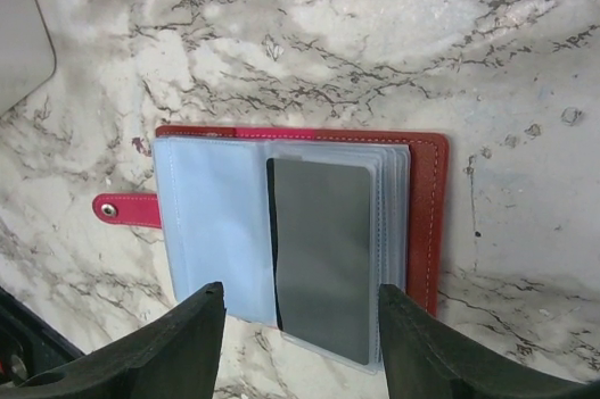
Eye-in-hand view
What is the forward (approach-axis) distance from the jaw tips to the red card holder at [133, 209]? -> 0.105 metres in the pointing direction.
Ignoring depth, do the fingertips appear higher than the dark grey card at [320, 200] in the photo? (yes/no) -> No.
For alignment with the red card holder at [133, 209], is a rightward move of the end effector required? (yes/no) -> no
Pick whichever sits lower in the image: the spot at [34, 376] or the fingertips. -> The spot at [34, 376] is lower in the image.
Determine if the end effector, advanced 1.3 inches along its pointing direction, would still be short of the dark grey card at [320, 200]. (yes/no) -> yes
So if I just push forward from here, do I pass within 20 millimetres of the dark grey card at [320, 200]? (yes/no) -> yes
